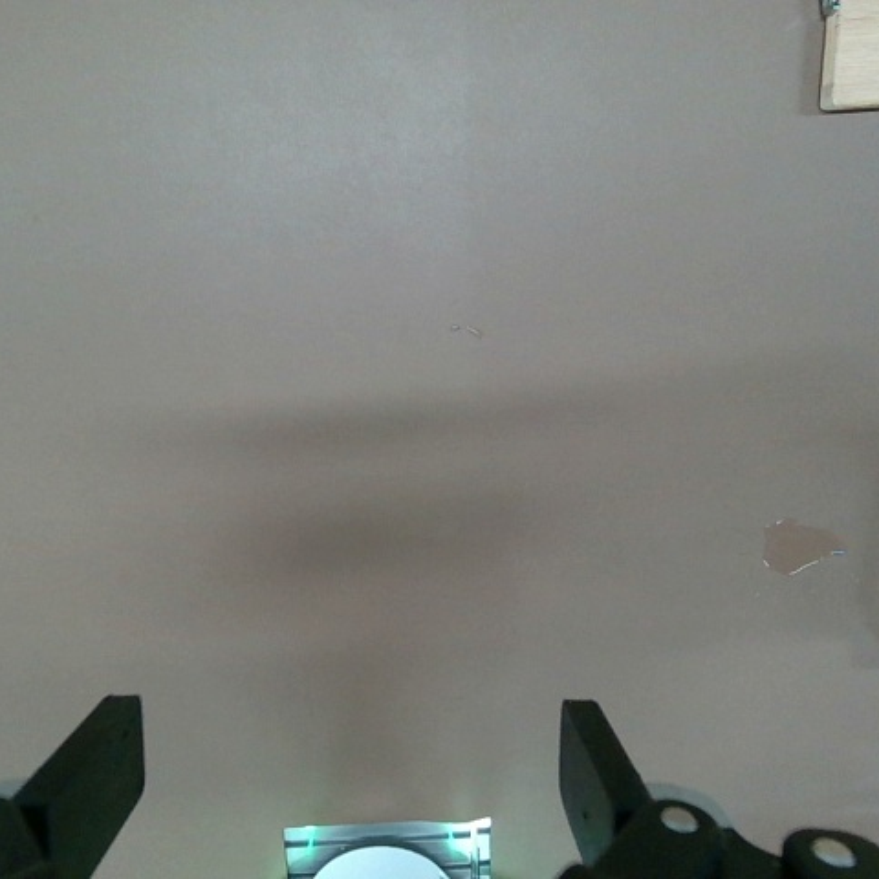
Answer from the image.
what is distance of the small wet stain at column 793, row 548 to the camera about 0.595 m
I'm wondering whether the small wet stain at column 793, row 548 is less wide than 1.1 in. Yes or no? no
